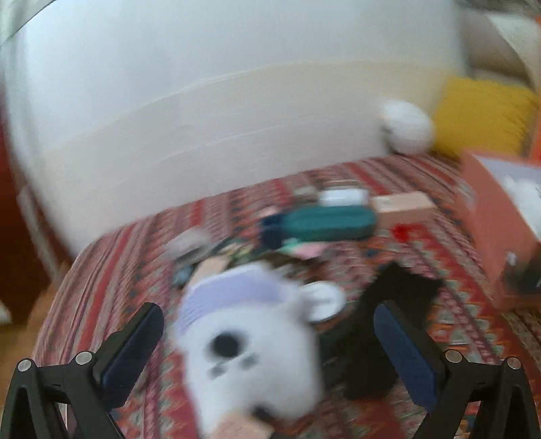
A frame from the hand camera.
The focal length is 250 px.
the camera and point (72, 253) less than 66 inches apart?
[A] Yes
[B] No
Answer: [A]
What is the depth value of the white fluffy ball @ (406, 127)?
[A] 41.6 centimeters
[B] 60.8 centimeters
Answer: [B]
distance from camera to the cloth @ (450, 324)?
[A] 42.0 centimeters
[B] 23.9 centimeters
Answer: [B]
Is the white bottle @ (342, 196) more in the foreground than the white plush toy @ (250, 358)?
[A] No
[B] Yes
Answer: [A]
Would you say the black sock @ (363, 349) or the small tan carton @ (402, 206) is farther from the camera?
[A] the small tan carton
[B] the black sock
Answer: [A]
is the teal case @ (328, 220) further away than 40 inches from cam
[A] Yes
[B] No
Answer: [B]
